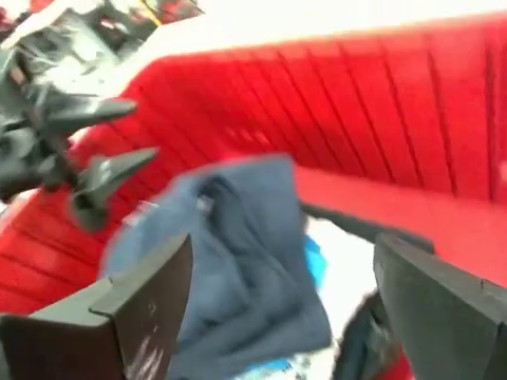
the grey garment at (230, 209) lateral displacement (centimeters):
left 2.7
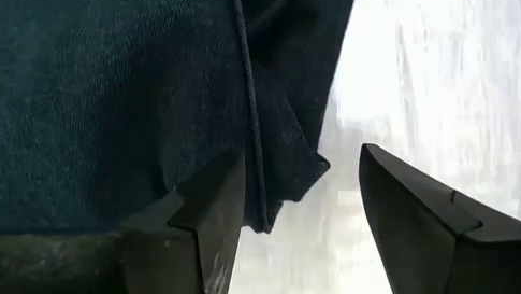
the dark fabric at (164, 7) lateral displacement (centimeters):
left 5.5
